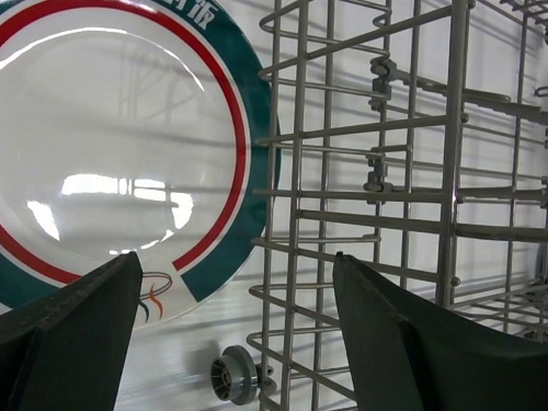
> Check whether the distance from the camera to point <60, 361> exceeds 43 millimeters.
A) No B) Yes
B
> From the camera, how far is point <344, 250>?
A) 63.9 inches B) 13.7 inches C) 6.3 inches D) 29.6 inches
B
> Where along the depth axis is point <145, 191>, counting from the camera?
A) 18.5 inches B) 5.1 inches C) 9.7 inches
C
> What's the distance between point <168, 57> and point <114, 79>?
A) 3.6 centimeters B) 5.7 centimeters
A
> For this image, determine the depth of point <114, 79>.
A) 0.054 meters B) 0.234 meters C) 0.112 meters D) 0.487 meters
B
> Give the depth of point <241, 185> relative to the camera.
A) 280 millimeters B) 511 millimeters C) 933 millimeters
A
